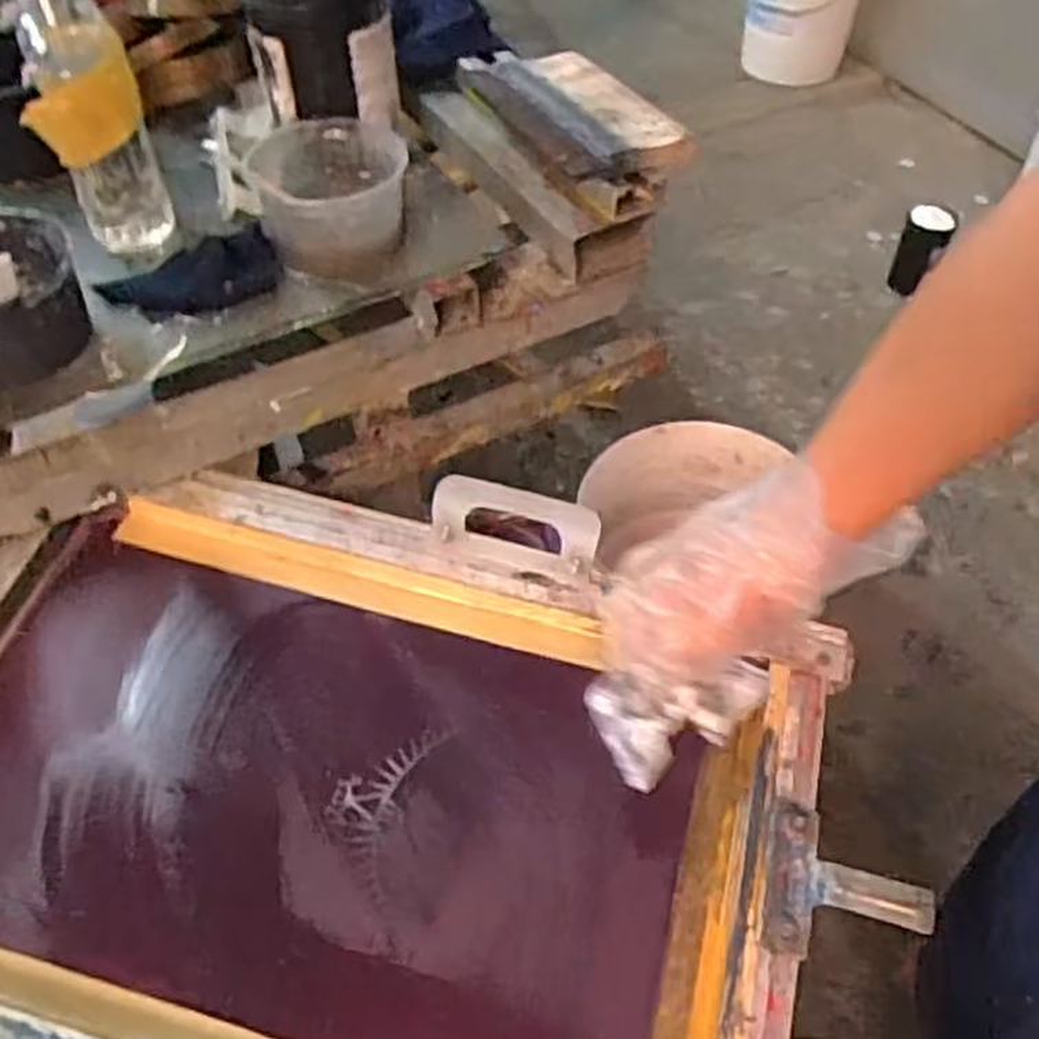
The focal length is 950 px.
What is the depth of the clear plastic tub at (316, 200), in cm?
69.8
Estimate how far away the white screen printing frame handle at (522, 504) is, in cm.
65.7
